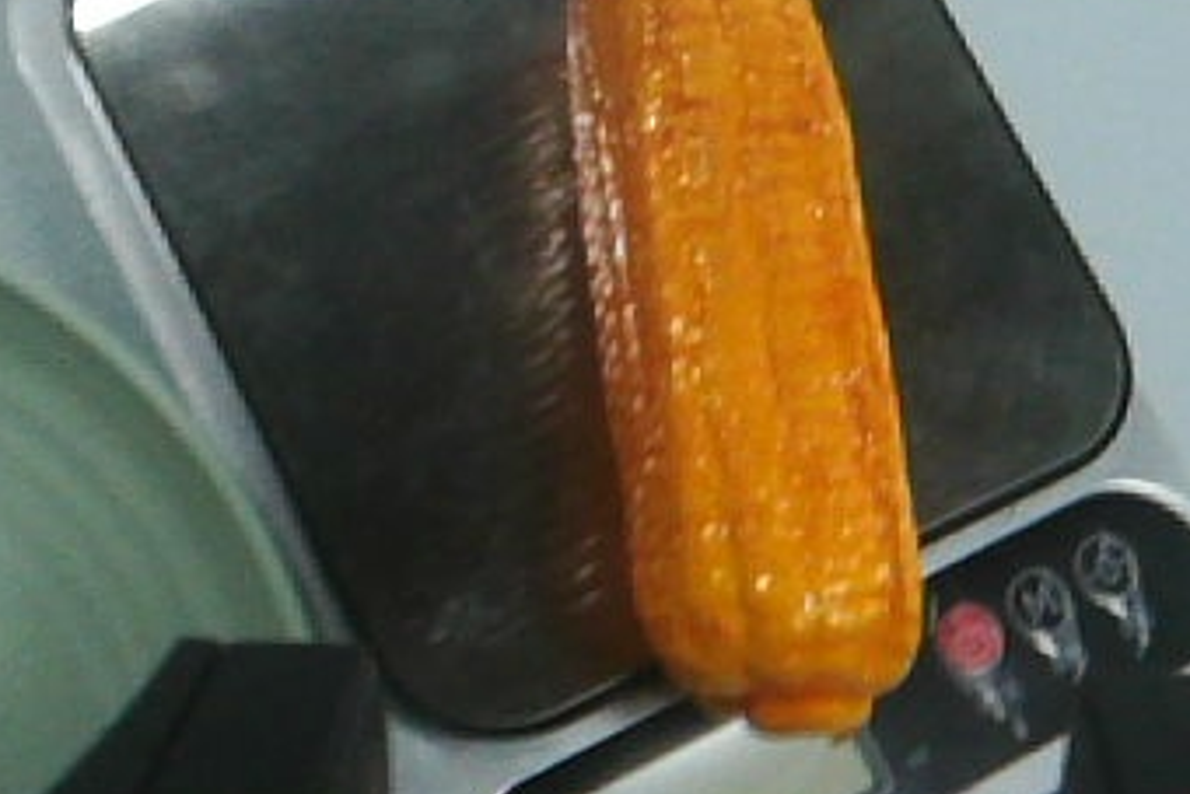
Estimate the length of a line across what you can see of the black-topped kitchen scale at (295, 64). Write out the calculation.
Real size ≈ 13.6 cm
Edge pixels: (298, 557), (1040, 186)
Size in pixels = √((1040 − 298)² + (557 − 186)²) = 830 px
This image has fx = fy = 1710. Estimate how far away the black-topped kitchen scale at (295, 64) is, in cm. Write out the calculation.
Depth = focal length × real size / size in pixels = 1710 × 13.6 / 830 = 28.0 cm
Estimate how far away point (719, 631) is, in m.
0.219
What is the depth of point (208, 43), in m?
0.258
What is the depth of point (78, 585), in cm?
26.0
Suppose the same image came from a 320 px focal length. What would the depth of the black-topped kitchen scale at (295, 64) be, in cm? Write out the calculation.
Depth = focal length × real size / size in pixels = 320 × 13.6 / 830 = 5.2 cm
